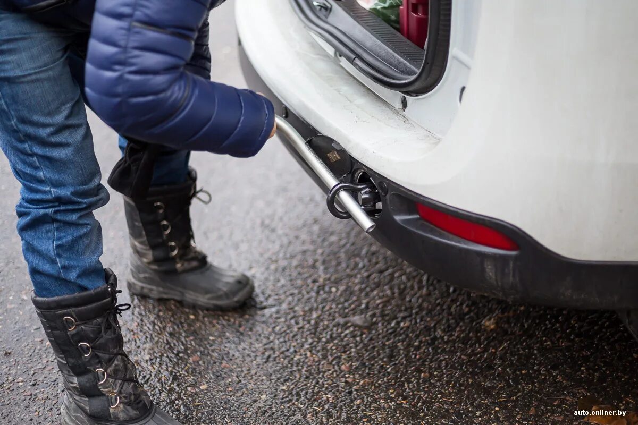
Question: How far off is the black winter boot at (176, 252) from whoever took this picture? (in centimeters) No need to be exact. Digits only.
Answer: 240

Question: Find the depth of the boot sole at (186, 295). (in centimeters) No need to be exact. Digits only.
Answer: 241

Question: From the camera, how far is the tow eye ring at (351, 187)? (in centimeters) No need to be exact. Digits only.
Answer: 192

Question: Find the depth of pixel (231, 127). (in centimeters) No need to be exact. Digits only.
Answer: 180

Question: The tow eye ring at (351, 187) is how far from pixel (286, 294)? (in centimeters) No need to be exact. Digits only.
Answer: 63

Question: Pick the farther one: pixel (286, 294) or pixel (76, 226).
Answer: pixel (286, 294)

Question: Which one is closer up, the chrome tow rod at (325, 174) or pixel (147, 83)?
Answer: pixel (147, 83)

